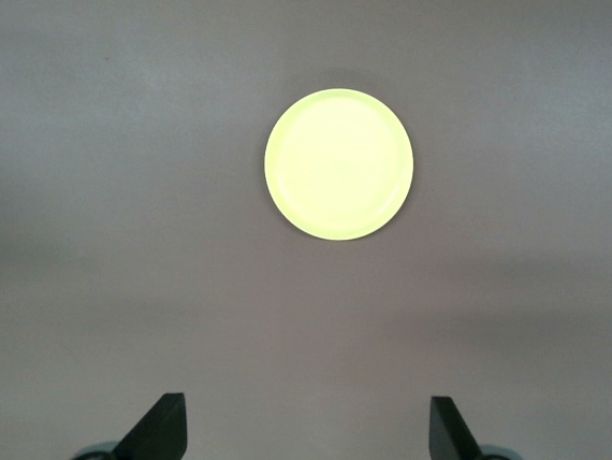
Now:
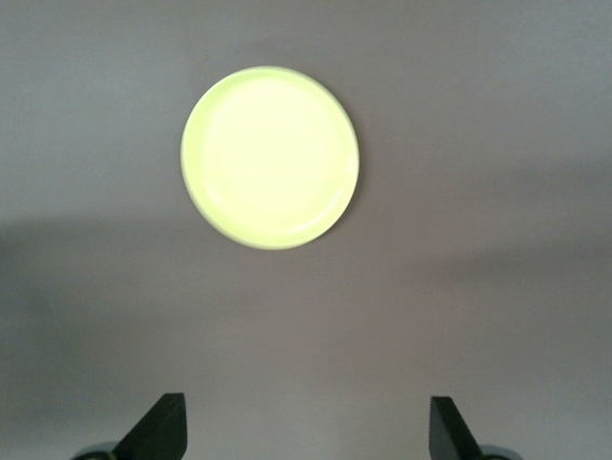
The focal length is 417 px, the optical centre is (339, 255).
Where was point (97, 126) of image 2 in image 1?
[194, 110]
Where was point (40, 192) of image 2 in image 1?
[125, 157]
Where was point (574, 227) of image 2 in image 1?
[572, 262]
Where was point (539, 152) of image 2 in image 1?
[553, 196]
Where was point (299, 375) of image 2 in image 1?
[319, 360]
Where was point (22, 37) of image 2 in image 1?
[151, 27]
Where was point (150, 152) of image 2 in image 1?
[235, 140]
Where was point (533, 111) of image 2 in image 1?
[552, 163]
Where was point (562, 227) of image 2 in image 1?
[562, 261]
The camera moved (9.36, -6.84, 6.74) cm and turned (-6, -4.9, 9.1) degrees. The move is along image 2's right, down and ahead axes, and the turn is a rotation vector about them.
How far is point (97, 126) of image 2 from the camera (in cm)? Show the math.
Match in image 1: (194, 110)
Lens distortion: small
With the camera's turn undone = (194, 110) rotated by (6, 4.9, -9.1) degrees = (203, 87)
Shift in x = 203 - 97 = 106 px
Pixels from centre = 203 - 339 = -136 px
Depth = (focal length * move right - pixels from centre * move ahead) / shift = (417 * 9.36 - (-136) * 6.74) / 106 = (3903.12 - (-916.64)) / 106 = 4819.76 / 106 = 45.5 cm
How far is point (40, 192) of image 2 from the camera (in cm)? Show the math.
Match in image 1: (125, 157)
Lens distortion: small
With the camera's turn undone = (125, 157) rotated by (6, 4.9, -9.1) degrees = (148, 147)
Shift in x = 148 - 40 = 108 px
Pixels from centre = 148 - 339 = -191 px
Depth = (focal length * move right - pixels from centre * move ahead) / shift = (417 * 9.36 - (-191) * 6.74) / 108 = (3903.12 - (-1287.34)) / 108 = 5190.46 / 108 = 48.1 cm
